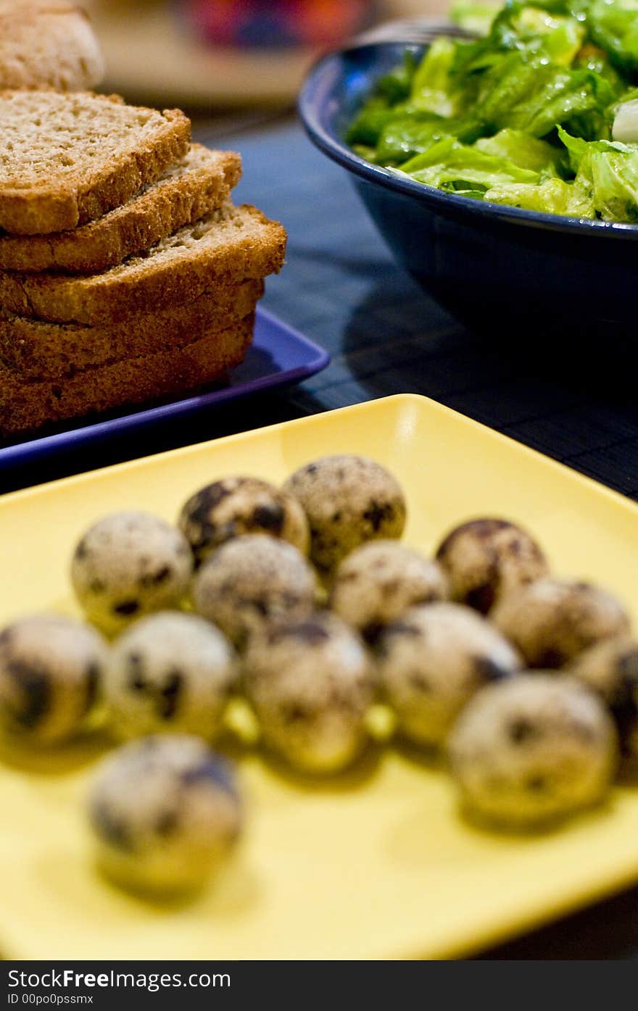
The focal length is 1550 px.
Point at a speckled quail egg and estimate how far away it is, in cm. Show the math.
Pixel: (532, 751)
Edges: (455, 780), (612, 723)
Size in pixels = sqrt((612 - 455)^2 + (780 - 723)^2) = 167 px
Physical size ≈ 3.1 cm
Distance = focal length * physical size / size in pixels = 1550 * 3.1 / 167 = 28.8 cm
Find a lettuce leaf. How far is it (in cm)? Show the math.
Pixel: (464, 167)
Edges: (396, 170), (538, 173)
Size in pixels = sqrt((538 - 396)^2 + (173 - 170)^2) = 142 px
Physical size ≈ 4.5 cm
Distance = focal length * physical size / size in pixels = 1550 * 4.5 / 142 = 49.1 cm
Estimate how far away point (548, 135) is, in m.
0.506
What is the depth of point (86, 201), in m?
0.438
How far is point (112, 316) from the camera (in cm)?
44.2
